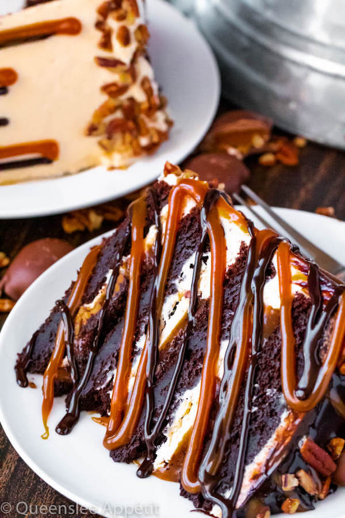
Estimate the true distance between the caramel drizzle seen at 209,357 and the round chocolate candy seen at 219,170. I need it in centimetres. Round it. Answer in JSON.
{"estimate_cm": 15}
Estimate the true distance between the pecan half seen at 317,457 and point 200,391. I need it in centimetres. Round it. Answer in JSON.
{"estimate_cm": 4}
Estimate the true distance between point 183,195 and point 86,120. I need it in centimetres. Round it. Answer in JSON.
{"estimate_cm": 11}
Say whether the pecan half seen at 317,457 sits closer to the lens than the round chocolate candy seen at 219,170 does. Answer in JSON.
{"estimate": true}
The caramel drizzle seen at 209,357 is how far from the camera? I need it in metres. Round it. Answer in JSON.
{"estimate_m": 0.31}
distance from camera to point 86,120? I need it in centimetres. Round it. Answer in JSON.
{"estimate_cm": 43}
